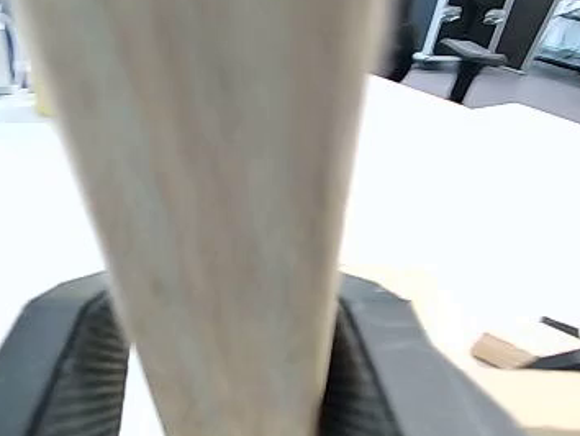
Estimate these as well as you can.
Let me know the depth of the leg located at (202, 64). Report lengths in millimetres. No need to be exact. Reply in plain English.
Answer: Measured from the camera, the leg located at (202, 64) is 43 millimetres away.
Work out how far point (210, 392) is from the camera's viewpoint. Report lengths in millimetres. No need to be exact. Reply in plain English.
Answer: The distance between the lens and point (210, 392) is 66 millimetres.
Find the distance between point (395, 308) and the camera. Report lengths in millimetres. No need to be exact. Reply in plain English.
Answer: The depth of point (395, 308) is 72 millimetres.
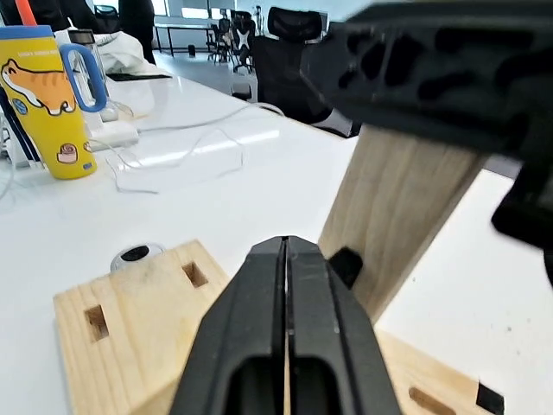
Let me know the depth of point (57, 398). Report lengths in millimetres. No need to be exact. Reply in plain English.
Answer: Measured from the camera, point (57, 398) is 187 millimetres away.
Work out how far point (91, 204) is from the camera's viewpoint. Report lengths in millimetres. No need to be exact. Reply in plain English.
Answer: The distance between the lens and point (91, 204) is 384 millimetres.
Find the distance between point (86, 51) and the camera. Report lengths in millimetres. No need to be exact. Reply in plain English.
Answer: The depth of point (86, 51) is 409 millimetres.
